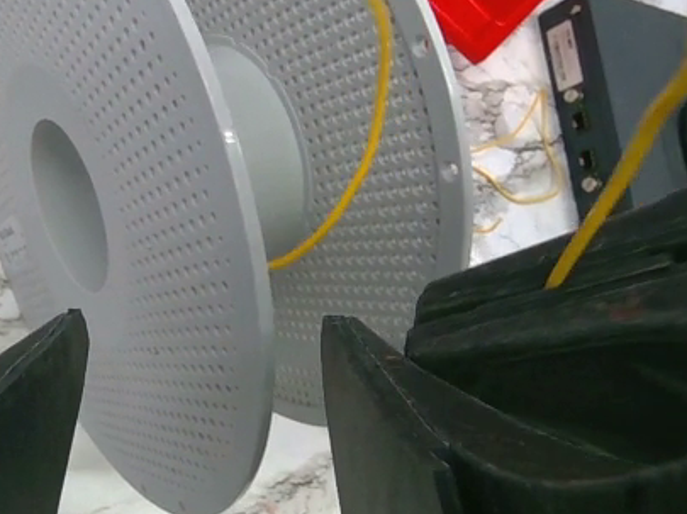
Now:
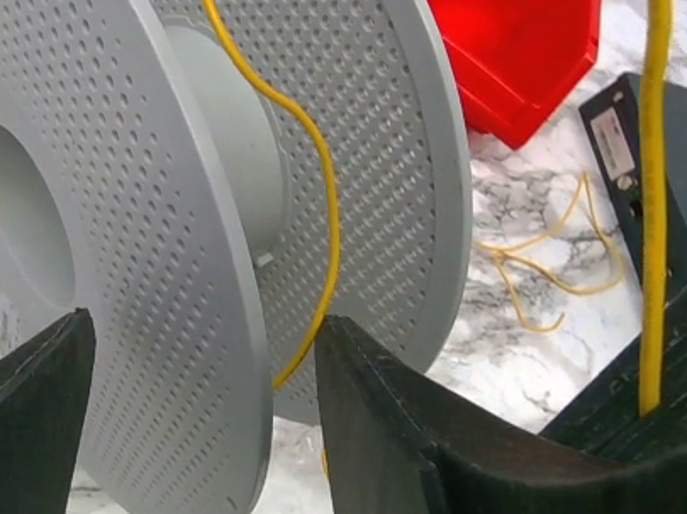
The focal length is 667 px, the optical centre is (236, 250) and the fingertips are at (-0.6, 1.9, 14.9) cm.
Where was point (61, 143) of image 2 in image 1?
[110, 150]
